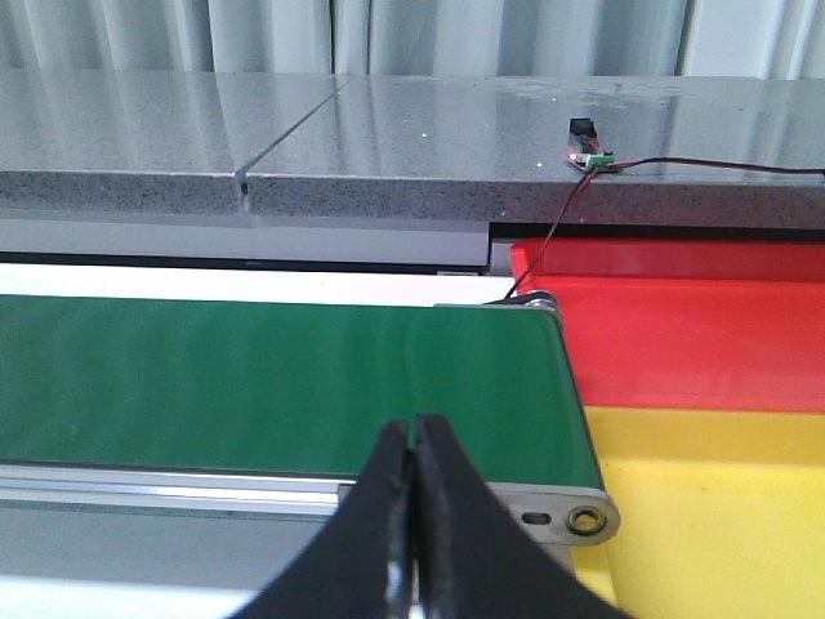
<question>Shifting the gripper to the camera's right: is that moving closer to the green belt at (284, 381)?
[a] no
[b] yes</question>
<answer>a</answer>
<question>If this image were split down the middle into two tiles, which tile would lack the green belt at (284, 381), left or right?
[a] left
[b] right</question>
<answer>b</answer>
